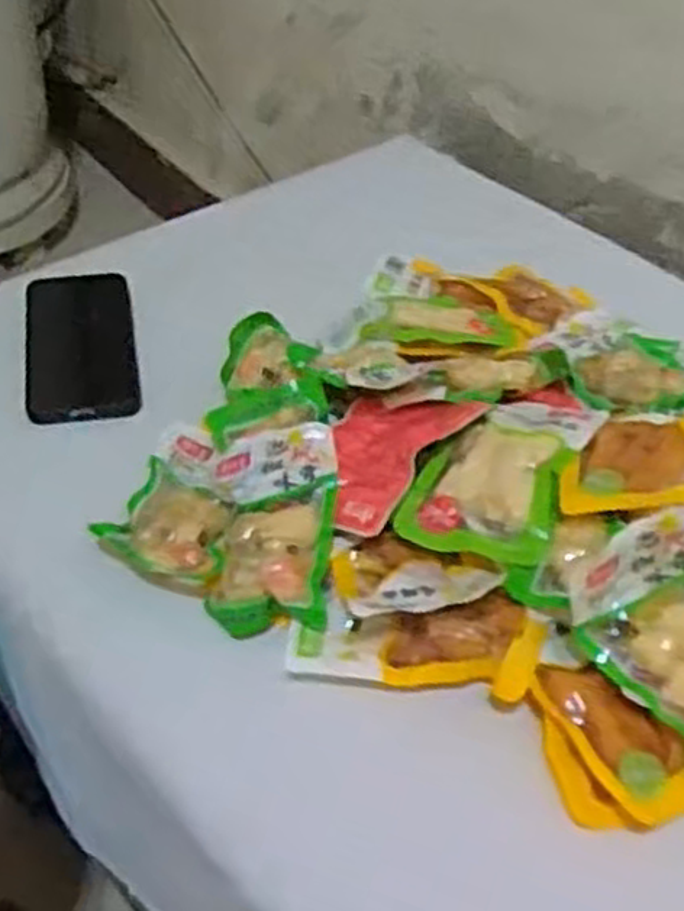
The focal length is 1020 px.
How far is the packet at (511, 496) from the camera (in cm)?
58.1
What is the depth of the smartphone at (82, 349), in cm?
71.8
